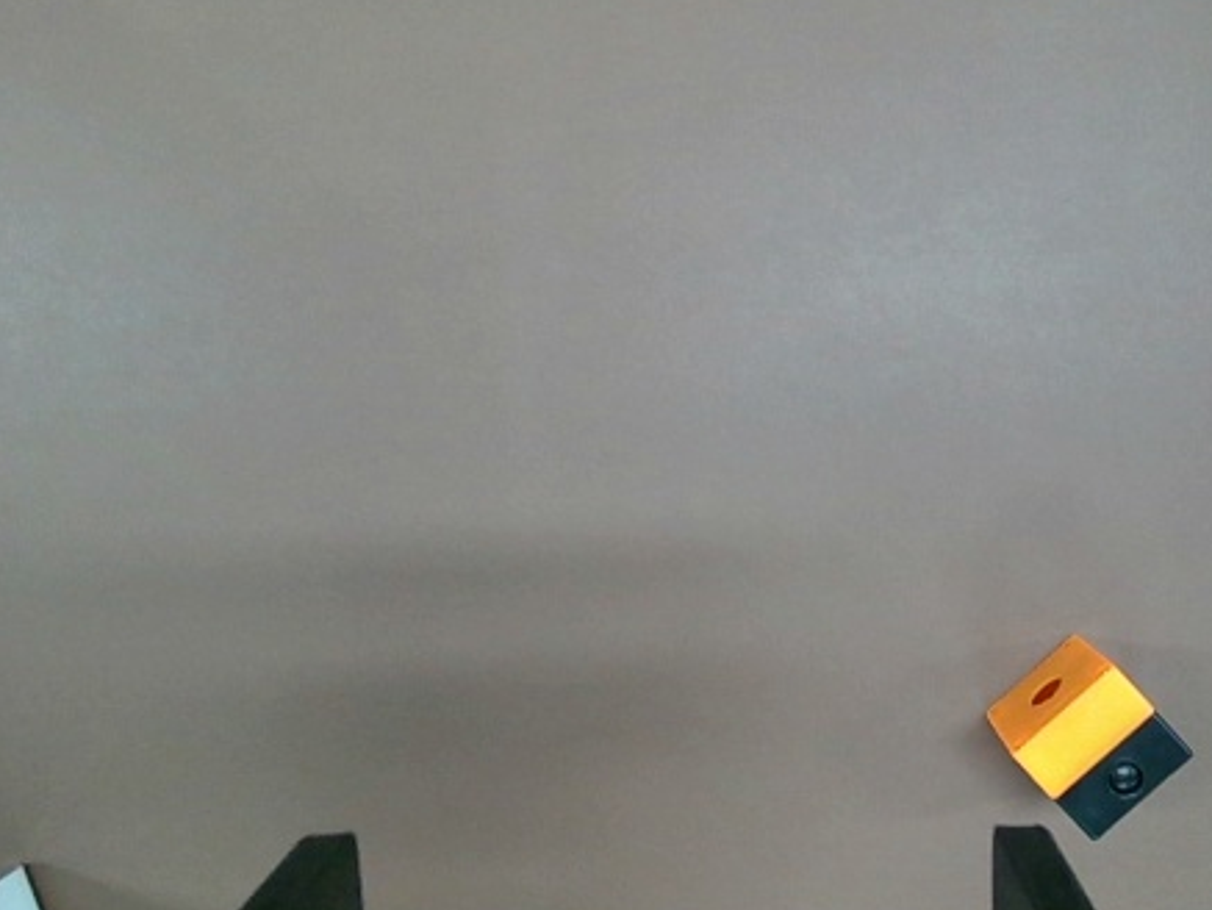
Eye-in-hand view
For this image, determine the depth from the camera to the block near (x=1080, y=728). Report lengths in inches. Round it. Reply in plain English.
About 22 inches.
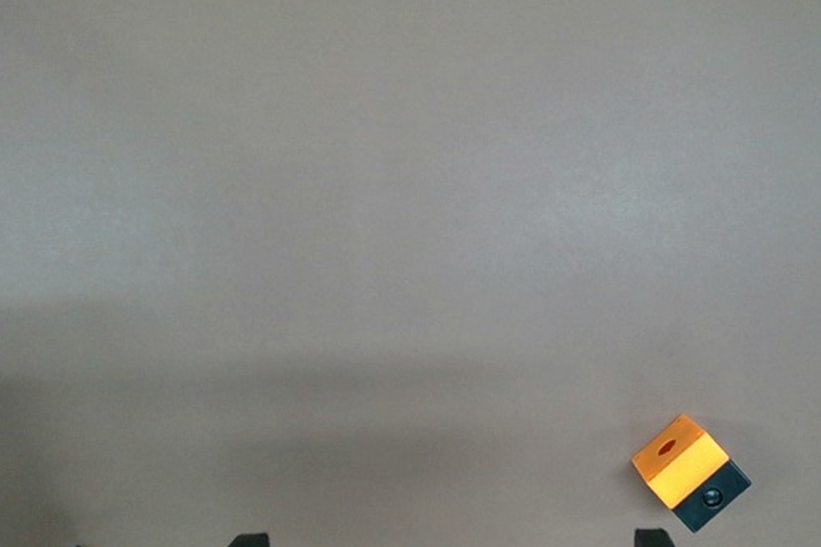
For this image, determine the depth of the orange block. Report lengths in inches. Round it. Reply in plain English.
About 22 inches.
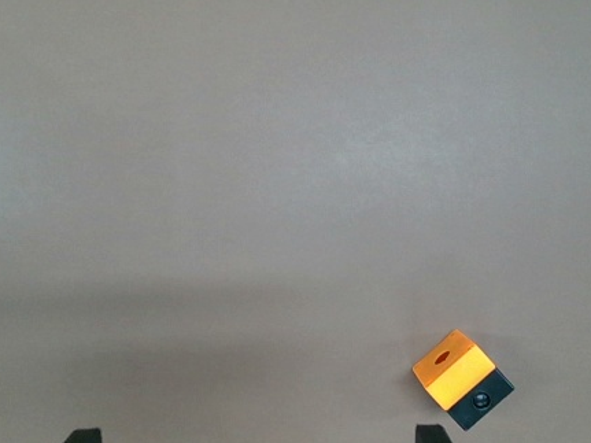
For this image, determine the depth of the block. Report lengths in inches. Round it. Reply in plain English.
About 22 inches.
